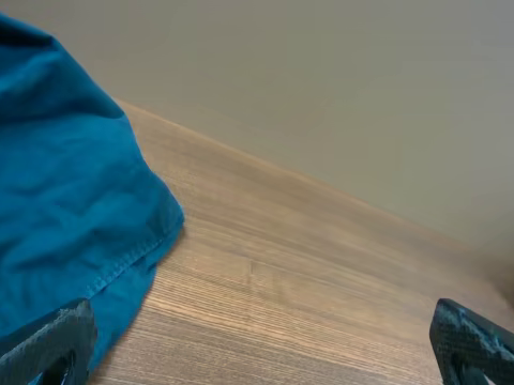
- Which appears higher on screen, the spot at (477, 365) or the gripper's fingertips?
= the gripper's fingertips
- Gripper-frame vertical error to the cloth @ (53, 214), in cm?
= down: 5.6
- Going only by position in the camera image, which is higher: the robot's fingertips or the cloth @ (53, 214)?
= the cloth @ (53, 214)
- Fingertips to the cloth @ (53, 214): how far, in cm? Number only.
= 22.9
